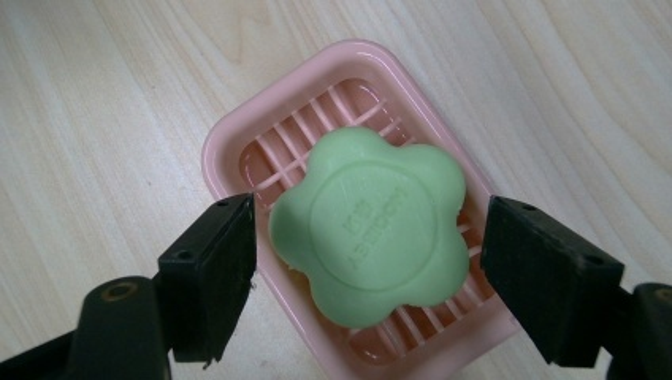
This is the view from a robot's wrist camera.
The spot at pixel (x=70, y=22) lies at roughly 173 millimetres from the camera.
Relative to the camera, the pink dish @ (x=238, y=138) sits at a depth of 131 millimetres.
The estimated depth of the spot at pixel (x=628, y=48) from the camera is 147 millimetres.
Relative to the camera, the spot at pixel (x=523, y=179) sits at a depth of 148 millimetres.
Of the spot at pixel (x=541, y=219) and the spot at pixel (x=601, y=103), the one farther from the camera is the spot at pixel (x=601, y=103).
